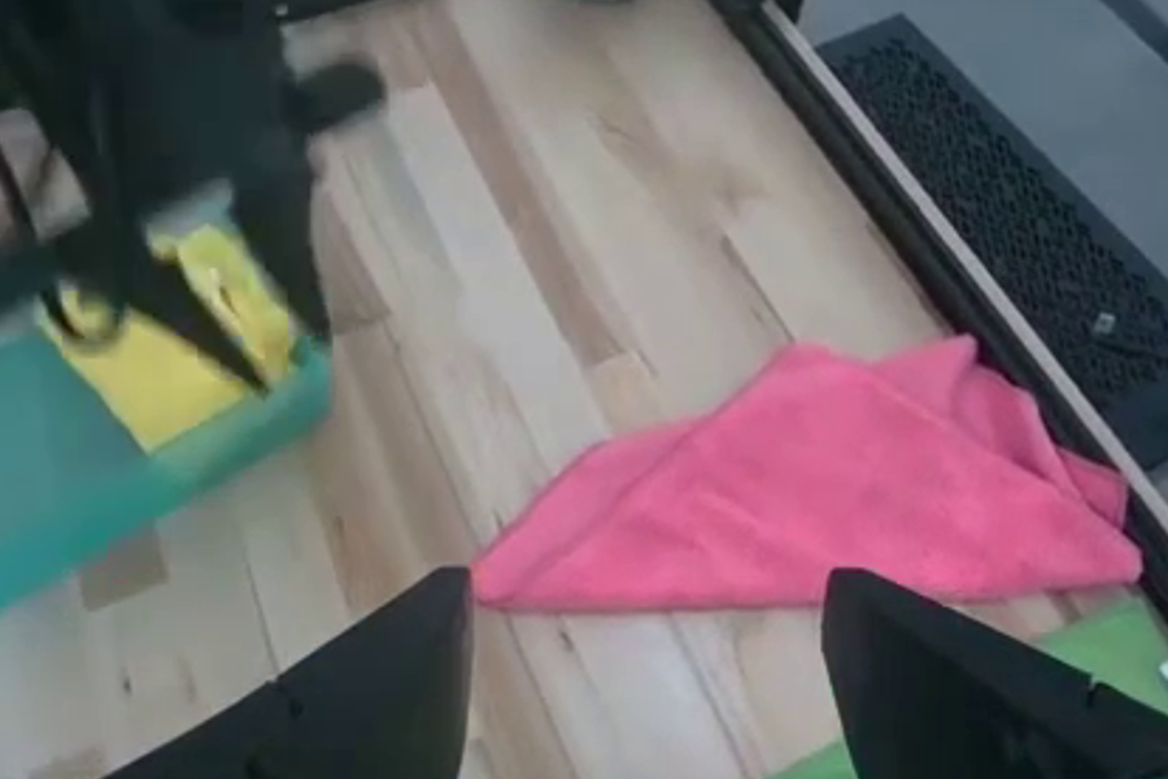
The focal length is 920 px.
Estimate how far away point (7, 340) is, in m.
0.575
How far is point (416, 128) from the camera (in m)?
0.653
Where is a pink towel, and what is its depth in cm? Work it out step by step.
Location: (881, 467)
Edge pixels: (553, 482), (1095, 464)
Apparent size = √((1095 - 553)² + (482 - 464)²) = 542 px
Real size ≈ 29.8 cm
Distance = focal length · real size / apparent size = 920 · 29.8 / 542 = 50.6 cm
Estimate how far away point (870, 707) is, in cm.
9.3
